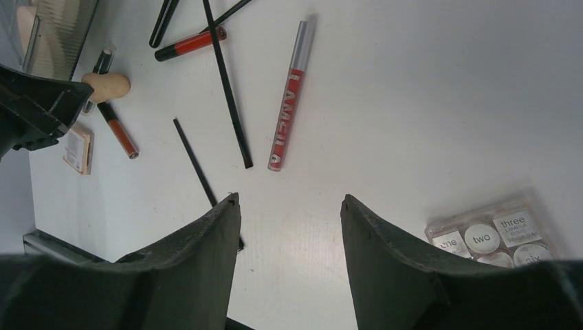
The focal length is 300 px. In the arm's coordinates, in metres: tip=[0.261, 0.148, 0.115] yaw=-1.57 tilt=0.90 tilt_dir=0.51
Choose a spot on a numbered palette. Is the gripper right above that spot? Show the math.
Numbered palette: pixel (492, 235)
Spot straight below the gripper: (363, 170)
Offset right in the picture ≈ 0.093 m
Offset up in the picture ≈ -0.034 m
Picture right, in the arm's axes = (cos(yaw), sin(yaw)) = (cos(-1.57), sin(-1.57)) = (0.001, -1.000)
Picture up, in the arm's axes = (-sin(yaw), cos(yaw)) = (1.000, 0.001)
Move = offset right × picture right + offset up × picture up = 0.093 × (0.001, -1.000) + (-0.034) × (1.000, 0.001) = (-0.034, -0.093) m
New position = tip + move = (0.261, 0.148) + (-0.034, -0.093) = (0.227, 0.055) m
Length of the move = √((-0.034)² + (-0.093)²) = 0.099 m
Lined up (within 0.02 m)? 0.099 ≥ 0.02, so no
